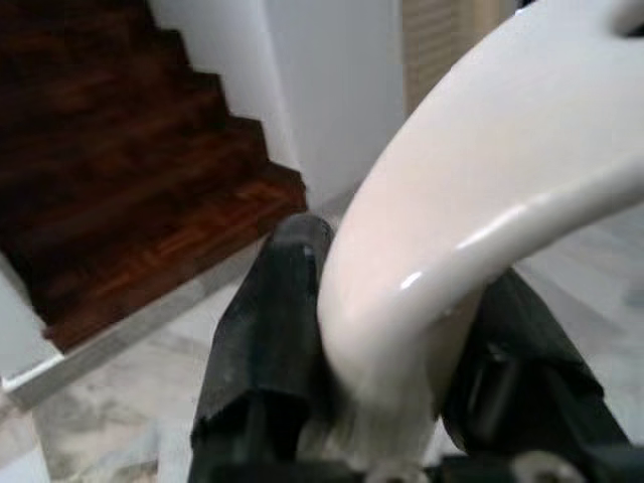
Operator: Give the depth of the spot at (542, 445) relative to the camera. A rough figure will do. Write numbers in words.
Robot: seven centimetres
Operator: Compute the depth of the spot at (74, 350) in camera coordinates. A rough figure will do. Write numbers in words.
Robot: one hundred three centimetres
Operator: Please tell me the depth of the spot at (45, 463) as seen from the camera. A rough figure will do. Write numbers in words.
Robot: ninety-one centimetres
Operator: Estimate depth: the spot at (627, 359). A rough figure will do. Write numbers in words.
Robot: eighty-three centimetres
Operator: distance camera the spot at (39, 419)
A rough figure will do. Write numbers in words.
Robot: one hundred one centimetres
